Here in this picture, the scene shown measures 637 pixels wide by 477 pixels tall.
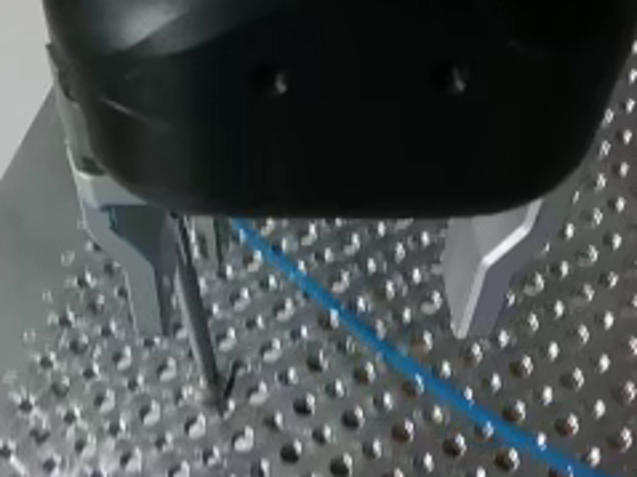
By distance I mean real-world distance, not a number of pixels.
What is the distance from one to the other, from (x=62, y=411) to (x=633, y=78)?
1.042ft

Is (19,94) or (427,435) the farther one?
(19,94)

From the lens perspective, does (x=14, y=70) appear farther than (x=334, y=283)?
Yes

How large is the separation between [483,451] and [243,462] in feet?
0.309

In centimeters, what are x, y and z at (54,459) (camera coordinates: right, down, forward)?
(-10.7, 9.0, 31.9)

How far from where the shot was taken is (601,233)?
0.376m

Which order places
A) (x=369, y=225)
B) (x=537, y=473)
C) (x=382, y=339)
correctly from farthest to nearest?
(x=369, y=225) > (x=382, y=339) > (x=537, y=473)

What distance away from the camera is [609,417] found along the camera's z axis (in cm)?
33.1

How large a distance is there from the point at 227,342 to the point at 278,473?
62mm

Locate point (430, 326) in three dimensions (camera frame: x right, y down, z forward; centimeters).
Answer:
(4.7, 3.8, 34.9)

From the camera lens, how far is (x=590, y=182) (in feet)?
1.278

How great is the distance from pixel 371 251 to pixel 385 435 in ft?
0.282

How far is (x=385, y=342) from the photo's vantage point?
13.47 inches

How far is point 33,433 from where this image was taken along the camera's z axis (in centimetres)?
32.4

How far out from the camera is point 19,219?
1.241 feet

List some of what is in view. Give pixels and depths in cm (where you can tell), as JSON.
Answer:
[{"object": "blue cable", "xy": [478, 417]}, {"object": "thin post", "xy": [198, 318], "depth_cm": 28.6}]

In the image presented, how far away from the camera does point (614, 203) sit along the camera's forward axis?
383 millimetres

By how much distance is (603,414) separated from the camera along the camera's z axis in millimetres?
332
